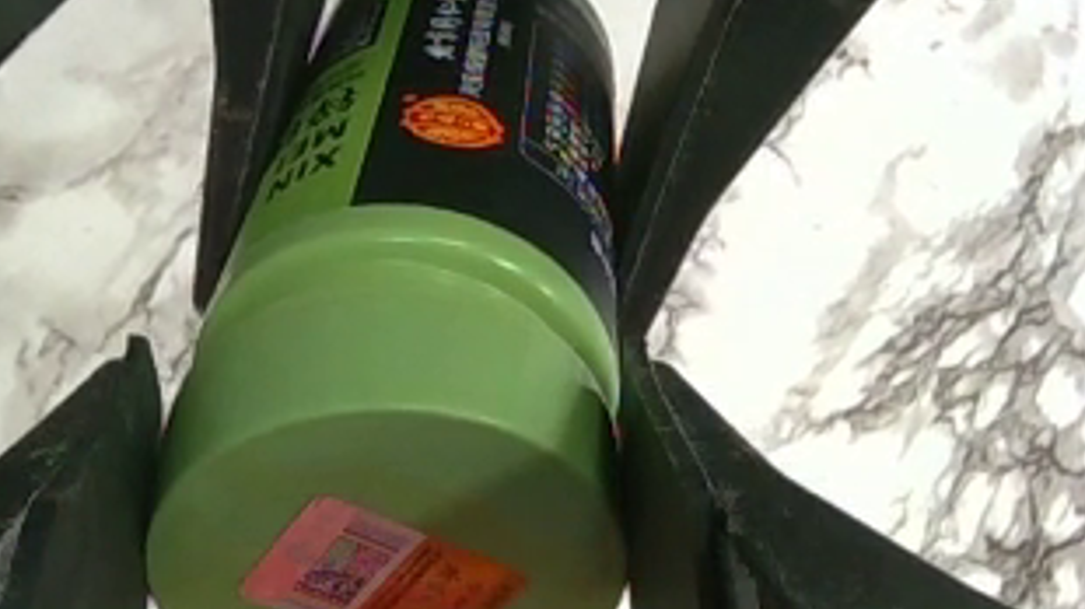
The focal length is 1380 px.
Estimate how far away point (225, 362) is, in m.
0.138
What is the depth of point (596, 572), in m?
0.137
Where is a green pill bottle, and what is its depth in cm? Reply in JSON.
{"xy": [383, 537], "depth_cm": 13.4}
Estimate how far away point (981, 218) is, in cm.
51.6
